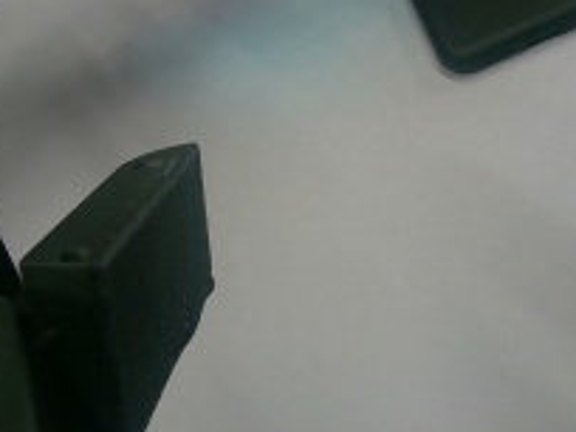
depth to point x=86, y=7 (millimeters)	407
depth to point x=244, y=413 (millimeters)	201
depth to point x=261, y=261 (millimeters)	231
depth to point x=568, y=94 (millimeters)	206
